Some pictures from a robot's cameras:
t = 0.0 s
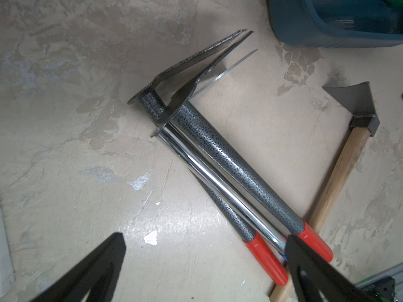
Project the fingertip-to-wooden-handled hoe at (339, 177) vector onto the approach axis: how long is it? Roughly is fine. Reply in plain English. 17 centimeters ahead.
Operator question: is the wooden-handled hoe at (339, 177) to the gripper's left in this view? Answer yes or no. No
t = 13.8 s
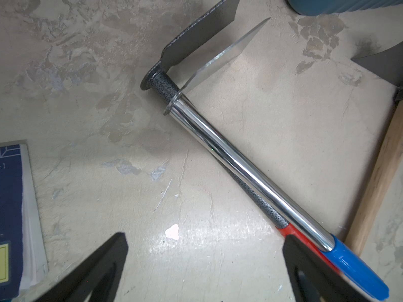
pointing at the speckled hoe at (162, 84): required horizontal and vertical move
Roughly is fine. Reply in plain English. 5 centimeters to the left and 6 centimeters up to line up with the speckled hoe at (162, 84).
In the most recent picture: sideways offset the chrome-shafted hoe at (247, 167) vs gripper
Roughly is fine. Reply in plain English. Best guess: 4 centimeters to the right.
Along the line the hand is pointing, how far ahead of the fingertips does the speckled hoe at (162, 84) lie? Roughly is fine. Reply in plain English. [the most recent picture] 12 centimeters along the approach axis.
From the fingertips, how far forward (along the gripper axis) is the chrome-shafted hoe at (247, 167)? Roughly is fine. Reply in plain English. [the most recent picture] I'd say 8 centimeters.
